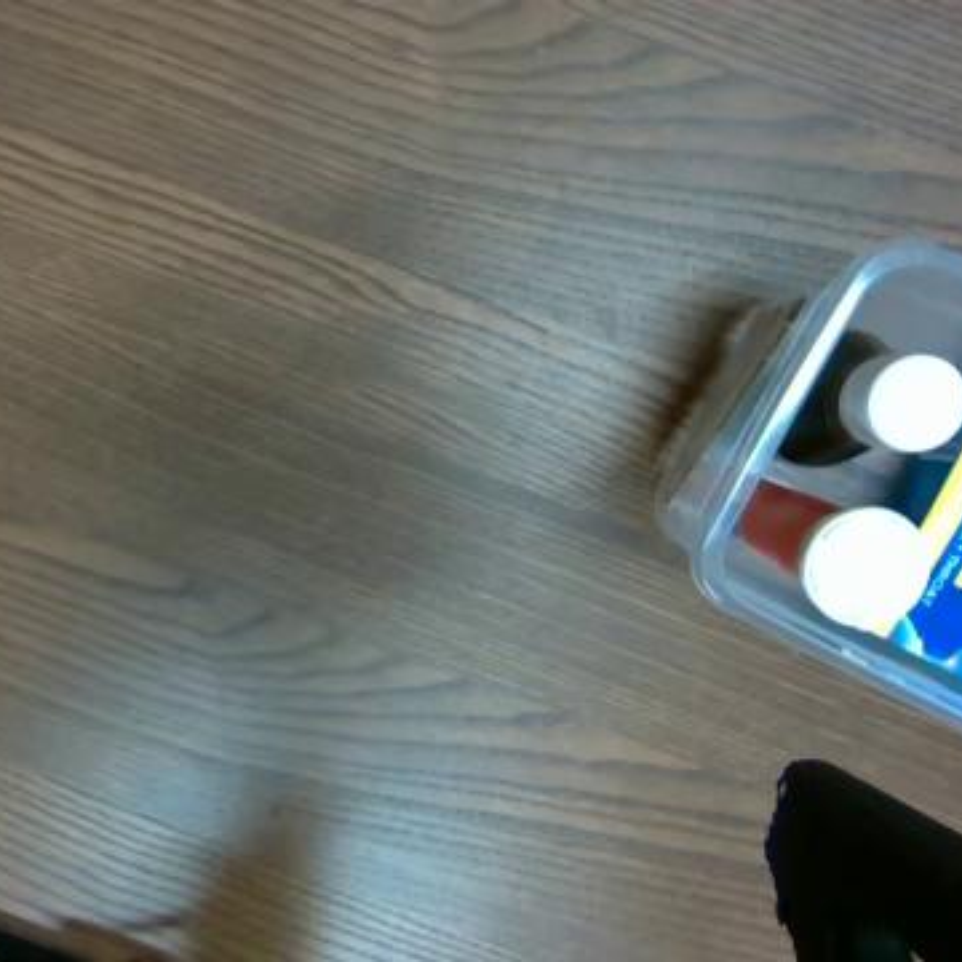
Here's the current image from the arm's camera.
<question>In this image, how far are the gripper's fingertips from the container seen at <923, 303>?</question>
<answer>About 292 millimetres.</answer>
